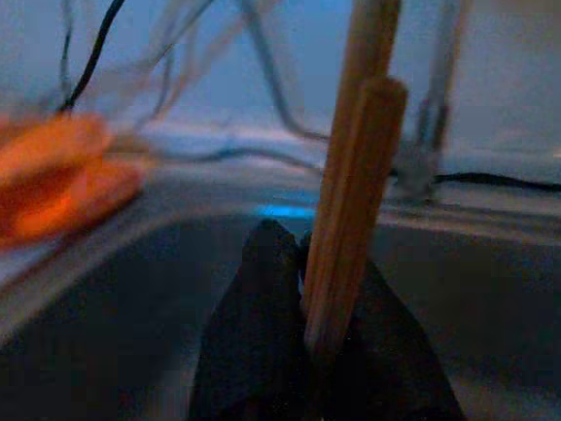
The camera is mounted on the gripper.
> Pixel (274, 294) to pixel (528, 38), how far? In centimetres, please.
I'd say 38.1 centimetres.
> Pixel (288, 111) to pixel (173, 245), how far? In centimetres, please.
I'd say 18.4 centimetres.
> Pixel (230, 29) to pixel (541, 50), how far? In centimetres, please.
I'd say 28.1 centimetres.
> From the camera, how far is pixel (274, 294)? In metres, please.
0.066 metres or so.
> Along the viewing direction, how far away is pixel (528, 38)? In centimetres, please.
It's 33.5 centimetres away.
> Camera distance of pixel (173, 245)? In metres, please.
Looks like 0.329 metres.
